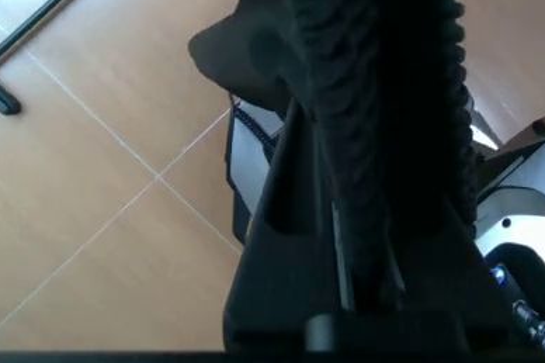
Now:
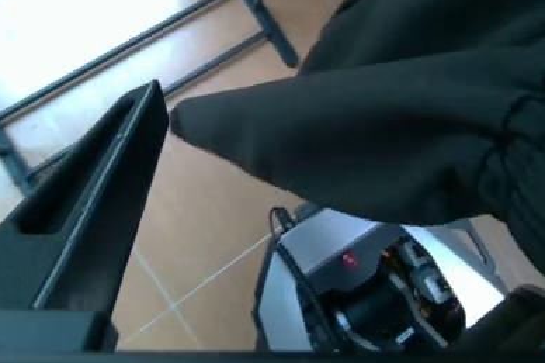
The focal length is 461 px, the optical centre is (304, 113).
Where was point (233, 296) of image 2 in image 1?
[215, 160]
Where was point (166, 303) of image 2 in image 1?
[152, 175]
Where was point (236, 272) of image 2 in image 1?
[214, 138]
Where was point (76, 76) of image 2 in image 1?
out of view
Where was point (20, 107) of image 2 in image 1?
out of view
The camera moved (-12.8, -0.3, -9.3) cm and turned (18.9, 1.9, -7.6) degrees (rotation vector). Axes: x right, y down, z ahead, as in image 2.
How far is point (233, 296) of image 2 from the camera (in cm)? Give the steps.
Same point in image 1: (215, 160)
Lens distortion: small
Without the rotation = (215, 160) rotated by (-18.9, -1.9, 7.6) degrees = (173, 311)
Parallax in x = 173 - 233 = -60 px
Pixels from centre = 173 - 304 = -131 px
Depth = (focal length * move right - pixels from centre * move ahead) / parallax = (461 * (-12.8) - (-131) * (-9.3)) / (-60) = (-5900.8 - 1218.3) / (-60) = -7119.1 / (-60) = 118.7 cm
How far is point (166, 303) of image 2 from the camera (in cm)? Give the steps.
Same point in image 1: (152, 175)
Lens distortion: small
Without the rotation = (152, 175) rotated by (-18.9, -1.9, 7.6) degrees = (100, 319)
Parallax in x = 100 - 166 = -66 px
Pixels from centre = 100 - 304 = -204 px
Depth = (focal length * move right - pixels from centre * move ahead) / parallax = (461 * (-12.8) - (-204) * (-9.3)) / (-66) = (-5900.8 - 1897.2) / (-66) = -7798 / (-66) = 118.2 cm
